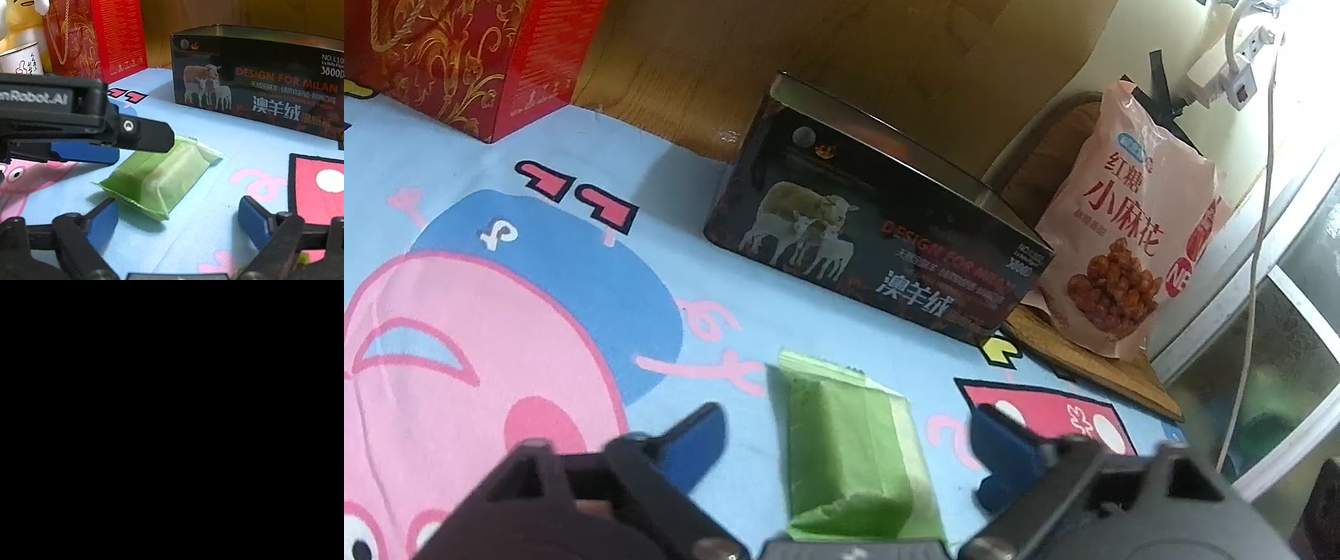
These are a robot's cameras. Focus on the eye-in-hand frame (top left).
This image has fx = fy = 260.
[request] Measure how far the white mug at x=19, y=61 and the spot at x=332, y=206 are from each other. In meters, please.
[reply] approx. 0.518 m
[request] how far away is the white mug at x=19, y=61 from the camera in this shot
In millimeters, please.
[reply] approx. 413 mm
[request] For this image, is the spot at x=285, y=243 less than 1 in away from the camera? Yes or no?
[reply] no
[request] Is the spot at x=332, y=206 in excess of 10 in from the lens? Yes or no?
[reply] no
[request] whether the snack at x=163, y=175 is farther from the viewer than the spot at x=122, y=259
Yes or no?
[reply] yes
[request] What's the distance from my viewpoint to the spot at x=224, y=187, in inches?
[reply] approx. 7.0 in
